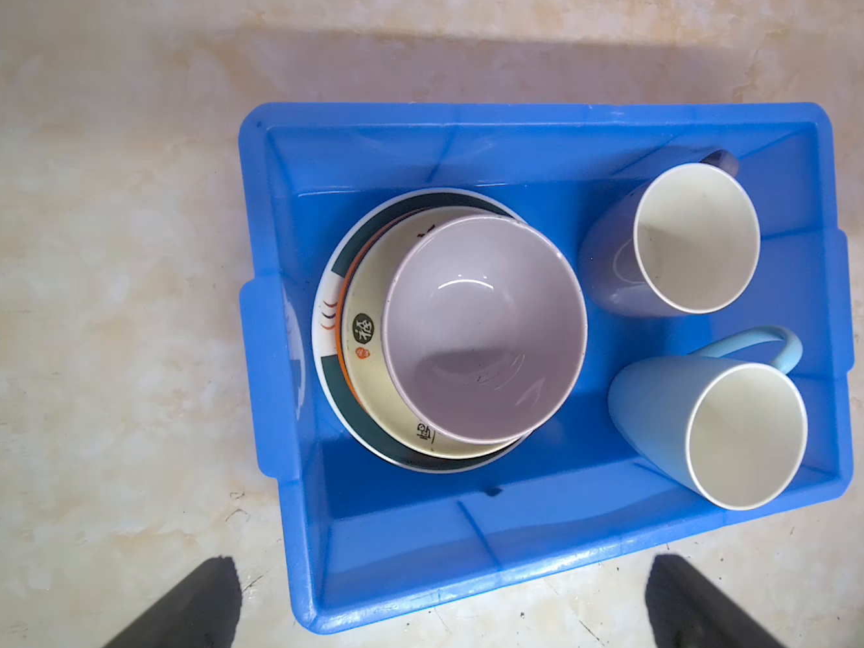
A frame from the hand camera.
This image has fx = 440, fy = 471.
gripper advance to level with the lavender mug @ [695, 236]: 0.25 meters
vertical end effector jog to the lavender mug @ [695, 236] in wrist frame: up: 0.01 meters
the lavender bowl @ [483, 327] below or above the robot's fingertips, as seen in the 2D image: above
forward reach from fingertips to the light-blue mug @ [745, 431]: 0.17 meters
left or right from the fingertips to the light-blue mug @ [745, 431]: right
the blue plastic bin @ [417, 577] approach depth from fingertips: 0.10 meters
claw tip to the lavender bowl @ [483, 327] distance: 0.20 meters
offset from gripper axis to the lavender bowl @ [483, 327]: right: 0.03 meters; down: 0.03 meters
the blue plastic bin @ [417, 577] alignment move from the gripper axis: left: 0.01 meters; down: 0.12 meters
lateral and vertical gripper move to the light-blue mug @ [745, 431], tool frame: right: 0.21 meters; down: 0.09 meters
